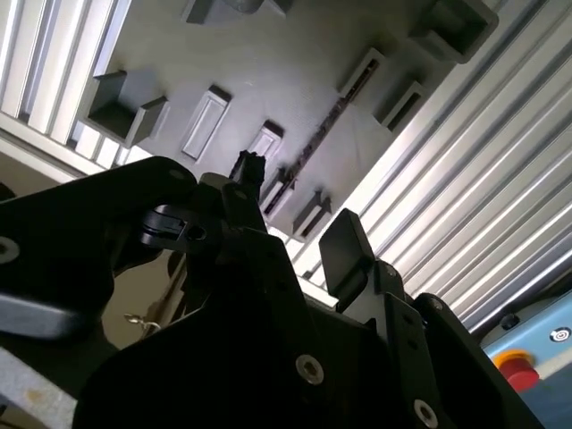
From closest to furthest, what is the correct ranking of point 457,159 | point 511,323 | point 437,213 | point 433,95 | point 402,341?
point 402,341
point 433,95
point 457,159
point 437,213
point 511,323

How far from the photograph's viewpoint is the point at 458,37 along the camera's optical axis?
22.6 cm

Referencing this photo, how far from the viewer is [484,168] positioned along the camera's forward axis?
28.3cm

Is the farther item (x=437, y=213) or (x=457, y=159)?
(x=437, y=213)

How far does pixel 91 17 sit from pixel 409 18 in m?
0.220

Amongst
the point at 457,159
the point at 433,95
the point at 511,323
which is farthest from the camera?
the point at 511,323

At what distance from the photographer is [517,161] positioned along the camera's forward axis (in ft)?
0.915

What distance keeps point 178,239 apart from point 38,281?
0.038 meters

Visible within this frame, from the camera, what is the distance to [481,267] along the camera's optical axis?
1.075 ft

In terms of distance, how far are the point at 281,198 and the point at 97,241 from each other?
0.681 ft

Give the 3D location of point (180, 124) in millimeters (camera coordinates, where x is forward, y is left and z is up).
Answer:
(271, 80, 69)

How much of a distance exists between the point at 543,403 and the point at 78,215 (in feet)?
1.524

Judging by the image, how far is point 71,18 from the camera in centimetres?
24.9

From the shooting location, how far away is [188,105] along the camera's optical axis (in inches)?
10.43

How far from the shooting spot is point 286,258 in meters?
0.090

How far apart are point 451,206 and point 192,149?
22.1 cm

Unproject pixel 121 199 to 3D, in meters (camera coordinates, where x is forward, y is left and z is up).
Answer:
(0.085, 0.039, 0.003)

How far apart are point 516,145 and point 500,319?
18.4cm

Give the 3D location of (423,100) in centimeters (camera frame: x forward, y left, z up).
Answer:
(23.5, -9.2, 7.6)

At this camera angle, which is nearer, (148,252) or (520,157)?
(148,252)

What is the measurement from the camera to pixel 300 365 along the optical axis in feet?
0.205

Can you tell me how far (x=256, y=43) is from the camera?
0.243m
